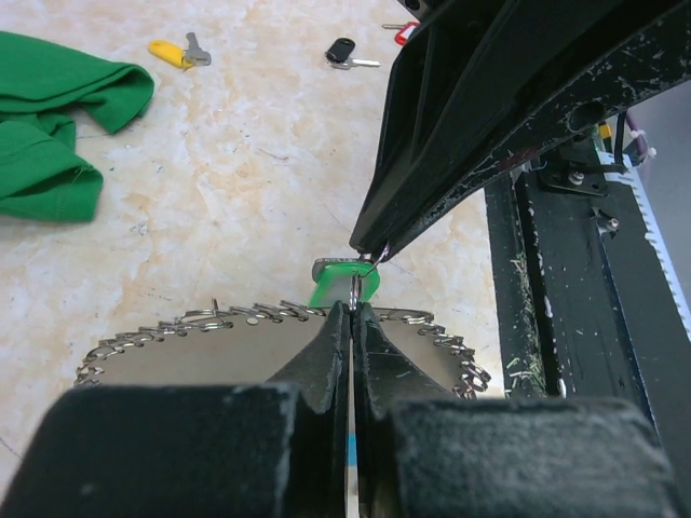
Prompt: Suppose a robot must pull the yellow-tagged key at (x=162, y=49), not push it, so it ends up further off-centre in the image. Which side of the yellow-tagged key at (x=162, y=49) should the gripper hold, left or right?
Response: left

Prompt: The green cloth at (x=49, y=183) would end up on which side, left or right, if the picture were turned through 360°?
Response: left

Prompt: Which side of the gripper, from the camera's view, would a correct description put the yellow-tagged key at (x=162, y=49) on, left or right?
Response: left

